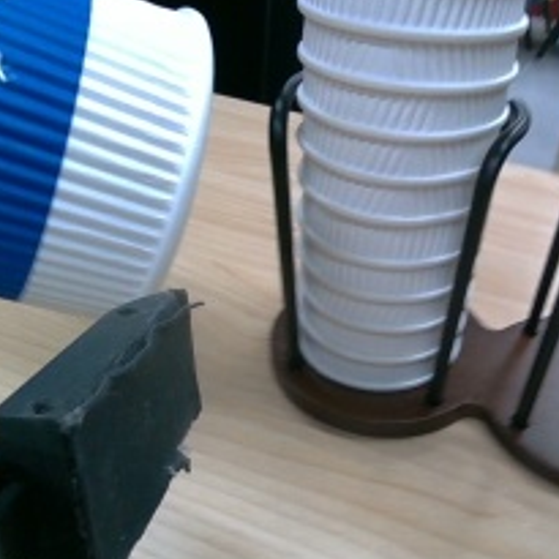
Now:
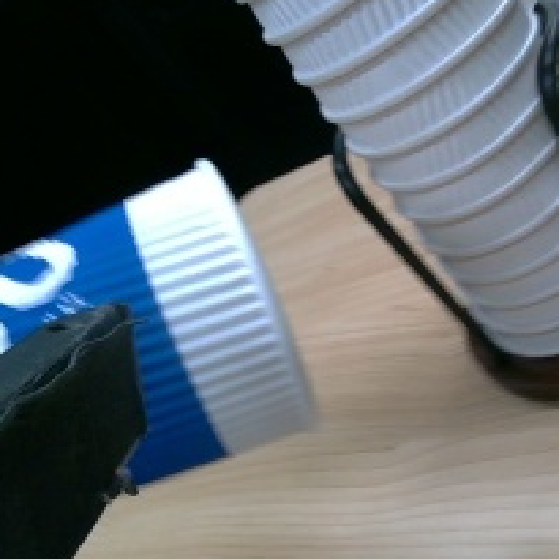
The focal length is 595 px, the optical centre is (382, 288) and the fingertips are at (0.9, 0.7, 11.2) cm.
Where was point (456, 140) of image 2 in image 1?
[396, 154]
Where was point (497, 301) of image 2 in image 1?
[326, 308]
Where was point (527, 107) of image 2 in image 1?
[465, 169]
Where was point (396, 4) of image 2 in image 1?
[433, 11]
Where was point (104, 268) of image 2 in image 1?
[34, 26]
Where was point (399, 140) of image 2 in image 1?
[351, 119]
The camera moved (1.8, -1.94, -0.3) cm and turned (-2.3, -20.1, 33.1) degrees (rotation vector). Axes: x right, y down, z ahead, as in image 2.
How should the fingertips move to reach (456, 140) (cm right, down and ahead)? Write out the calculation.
In image 1: (396, 154)
Lens distortion: small
Corrected for the turn = (396, 154) rotated by (2.3, 20.1, -33.1) degrees = (514, 77)
Shift in y = 77 - 140 = -63 px
Pixels from centre = 77 - 288 = -211 px
Depth = (focal length · move down - pixels from centre · move ahead) / shift = (595 · (-1.94) - (-211) · (-0.3)) / (-63) = (-1154.3 - 63.3) / (-63) = -1217.6 / (-63) = 19.3 cm
Right of the camera = (x - centre x) · depth / focal length = (456 - 382) · 19.3 / 595 = 2.4 cm
Down from the camera = (y - centre y) · depth / focal length = (140 - 288) · 19.3 / 595 = -4.8 cm
Offset = (right, down, depth) - fingertips = (2.4, -4.8, 19.3) - (0.9, 0.7, 11.2) = (1.5, -5.5, 8.1) cm
Between the fingers? no
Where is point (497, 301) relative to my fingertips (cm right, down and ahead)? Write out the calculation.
In image 1: (326, 308)
Lens distortion: small
Corrected for the turn = (326, 308) rotated by (2.3, 20.1, -33.1) degrees = (540, 253)
Shift in y = 253 - 301 = -48 px
Pixels from centre = 253 - 288 = -35 px
Depth = (focal length · move down - pixels from centre · move ahead) / shift = (595 · (-1.94) - (-35) · (-0.3)) / (-48) = (-1154.3 - 10.5) / (-48) = -1164.8 / (-48) = 24.3 cm
Right of the camera = (x - centre x) · depth / focal length = (497 - 382) · 24.3 / 595 = 4.7 cm
Down from the camera = (y - centre y) · depth / focal length = (301 - 288) · 24.3 / 595 = 0.5 cm
Offset = (right, down, depth) - fingertips = (4.7, 0.5, 24.3) - (0.9, 0.7, 11.2) = (3.8, -0.2, 13.1) cm
Between the fingers? no
